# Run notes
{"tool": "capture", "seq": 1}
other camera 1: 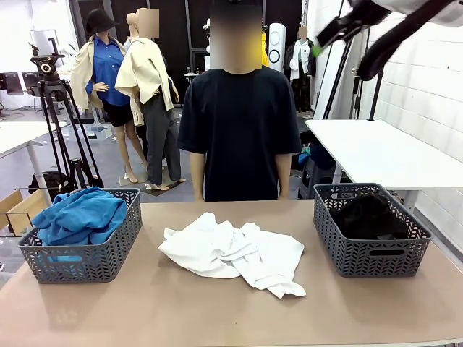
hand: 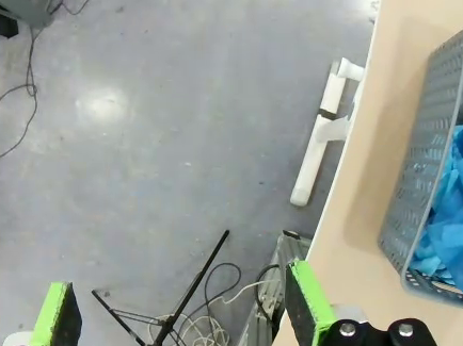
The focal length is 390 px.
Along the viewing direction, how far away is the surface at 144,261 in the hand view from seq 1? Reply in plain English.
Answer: Maybe 1.41 metres.
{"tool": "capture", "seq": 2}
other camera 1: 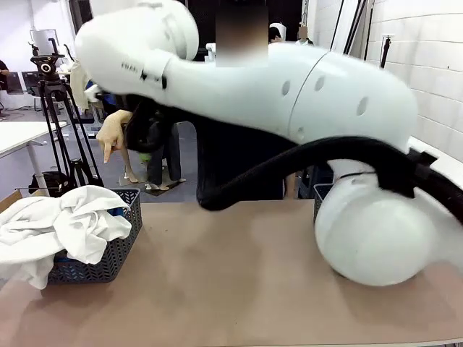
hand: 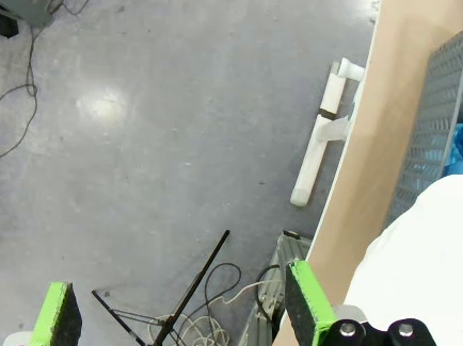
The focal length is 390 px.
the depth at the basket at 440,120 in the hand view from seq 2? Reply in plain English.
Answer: 0.37 metres, roughly.
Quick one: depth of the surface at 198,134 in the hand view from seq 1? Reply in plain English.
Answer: The surface at 198,134 in the hand view from seq 1 sits about 1.36 metres away.
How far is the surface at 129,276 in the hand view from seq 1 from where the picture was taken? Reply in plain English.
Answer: I'd estimate 1.42 metres.
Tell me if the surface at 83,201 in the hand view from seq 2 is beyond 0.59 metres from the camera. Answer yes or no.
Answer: Yes
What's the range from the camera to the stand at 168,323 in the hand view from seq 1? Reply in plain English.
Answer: About 1.13 metres from the camera.
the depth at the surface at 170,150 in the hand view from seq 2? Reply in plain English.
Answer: Looks like 1.37 metres.
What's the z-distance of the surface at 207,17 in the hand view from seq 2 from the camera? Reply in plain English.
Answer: Approximately 1.32 metres.
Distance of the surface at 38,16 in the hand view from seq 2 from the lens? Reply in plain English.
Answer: The depth is 1.28 metres.
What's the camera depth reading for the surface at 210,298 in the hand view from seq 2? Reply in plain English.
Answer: About 1.40 metres from the camera.
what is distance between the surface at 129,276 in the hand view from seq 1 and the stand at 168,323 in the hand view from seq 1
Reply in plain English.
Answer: Somewhere around 0.36 metres.
